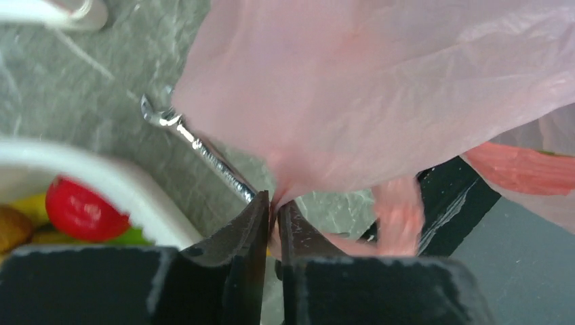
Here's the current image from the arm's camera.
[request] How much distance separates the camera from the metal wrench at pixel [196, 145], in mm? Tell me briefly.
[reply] It's roughly 317 mm from the lens.
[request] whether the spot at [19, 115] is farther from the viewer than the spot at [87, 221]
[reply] Yes.
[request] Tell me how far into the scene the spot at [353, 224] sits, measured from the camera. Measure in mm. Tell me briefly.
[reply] Somewhere near 375 mm.
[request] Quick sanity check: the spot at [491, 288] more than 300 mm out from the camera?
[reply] Yes.
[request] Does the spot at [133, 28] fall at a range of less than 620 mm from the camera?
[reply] Yes.
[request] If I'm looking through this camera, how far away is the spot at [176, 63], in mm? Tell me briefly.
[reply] 301 mm, roughly.
